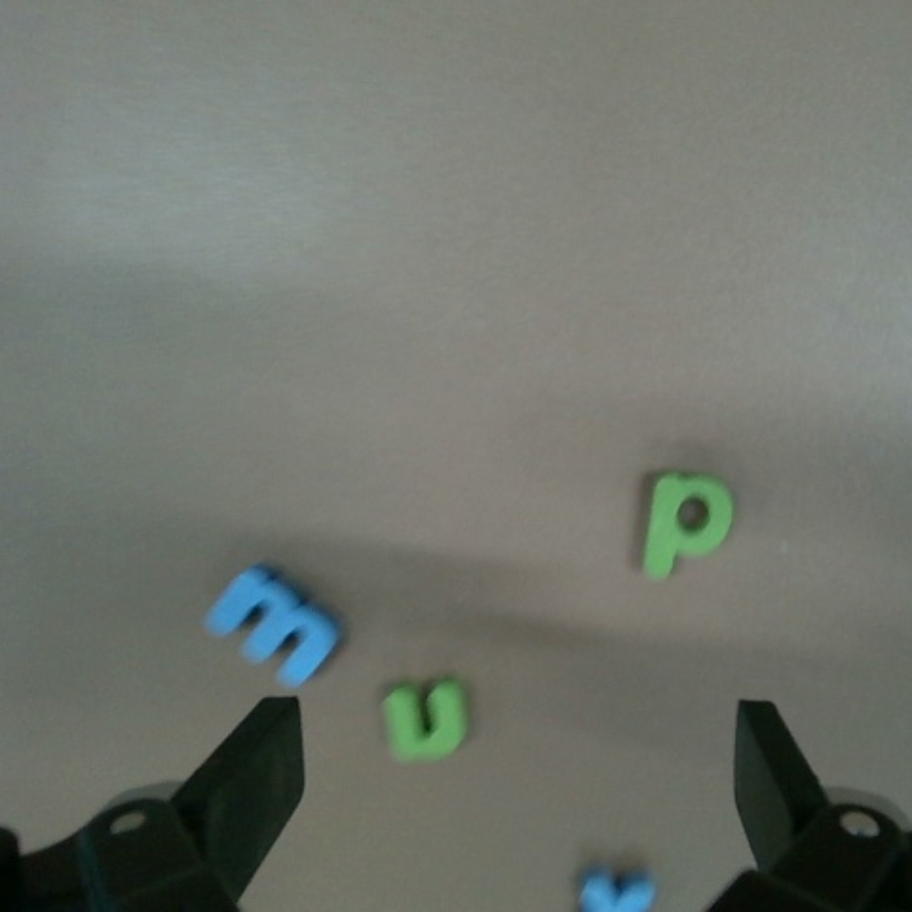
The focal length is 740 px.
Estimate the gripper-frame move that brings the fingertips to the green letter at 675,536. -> right: 4.4 cm; up: 3.5 cm; forward: 6.3 cm
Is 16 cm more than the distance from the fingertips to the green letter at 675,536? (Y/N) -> Y
